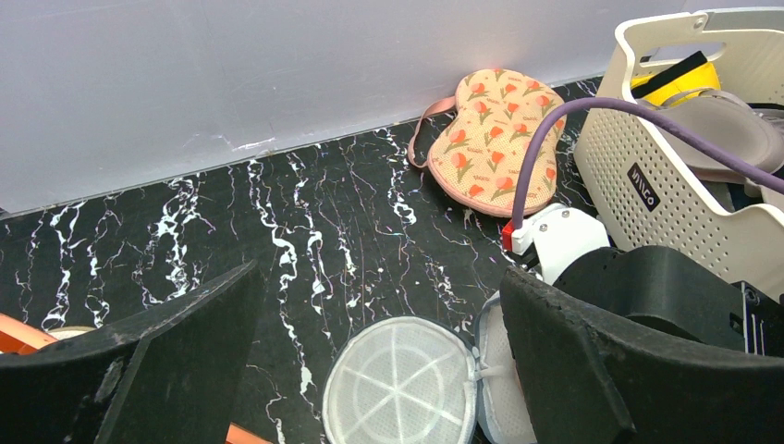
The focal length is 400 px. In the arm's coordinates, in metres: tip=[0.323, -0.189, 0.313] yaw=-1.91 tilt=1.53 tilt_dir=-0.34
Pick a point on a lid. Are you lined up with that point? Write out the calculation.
Lid: pixel (396, 400)
Where the gripper would land if lowered straight down: (383, 428)
Offset right in the image: about 0.012 m
Offset up in the image: about 0.024 m
Image right, in the arm's axes = (cos(yaw), sin(yaw)) = (cos(-1.91), sin(-1.91)) = (-0.333, -0.943)
Image up, in the arm's axes = (-sin(yaw), cos(yaw)) = (0.943, -0.333)
Move = offset right * image right + offset up * image up = 0.012 * (-0.333, -0.943) + 0.024 * (0.943, -0.333) = (0.019, -0.019) m
Target = tip + move = (0.323, -0.189) + (0.019, -0.019) = (0.342, -0.208) m
Length of the move = sqrt(0.019^2 + (-0.019)^2) = 0.027 m
Lined up (within 0.02 m)? 0.027 >= 0.02, so no
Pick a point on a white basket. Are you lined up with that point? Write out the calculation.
White basket: pixel (733, 240)
Where the gripper would land if lowered straight down: (383, 428)
Offset right in the image: about 0.302 m
Offset up in the image: about 0.125 m
Image right, in the arm's axes = (cos(yaw), sin(yaw)) = (cos(-1.91), sin(-1.91)) = (-0.333, -0.943)
Image up, in the arm's axes = (-sin(yaw), cos(yaw)) = (0.943, -0.333)
Move = offset right * image right + offset up * image up = 0.302 * (-0.333, -0.943) + 0.125 * (0.943, -0.333) = (0.017, -0.326) m
Target = tip + move = (0.323, -0.189) + (0.017, -0.326) = (0.340, -0.515) m
Length of the move = sqrt(0.017^2 + (-0.326)^2) = 0.326 m
Lined up (within 0.02 m)? 0.326 >= 0.02, so no
